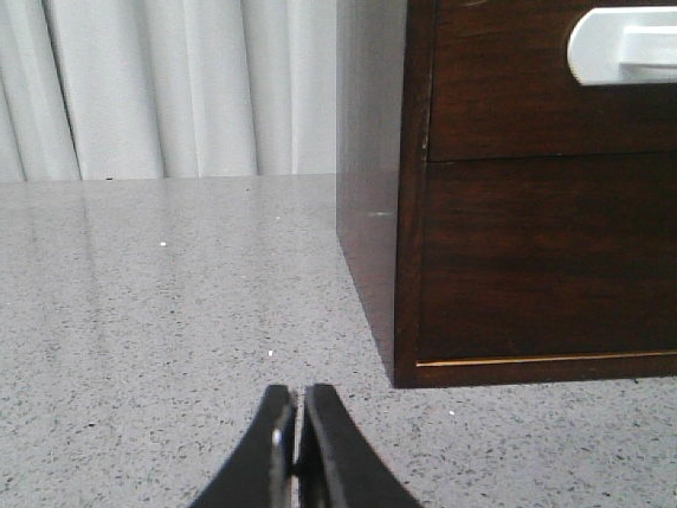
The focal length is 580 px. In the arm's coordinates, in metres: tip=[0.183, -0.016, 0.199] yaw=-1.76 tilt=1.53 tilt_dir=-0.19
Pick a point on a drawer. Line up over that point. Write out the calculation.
Drawer: at (547, 77)
Going straight down, the gripper lands: below the image
Error right in the image ≈ 0.109 m
Error up in the image ≈ 0.163 m
Image right, in the arm's axes = (cos(yaw), sin(yaw)) = (cos(-1.76), sin(-1.76)) = (-0.188, -0.982)
Image up, in the arm's axes = (-sin(yaw), cos(yaw)) = (0.982, -0.188)
Move = error right · image right + error up · image up = 0.109 · (-0.188, -0.982) + 0.163 · (0.982, -0.188) = (0.140, -0.138) m
Goal = tip + move = (0.183, -0.016) + (0.140, -0.138) = (0.323, -0.154) m
Distance to move = √(0.140² + (-0.138)²) = 0.197 m
Lined up already (within 0.02 m)? 0.197 ≥ 0.02, so no
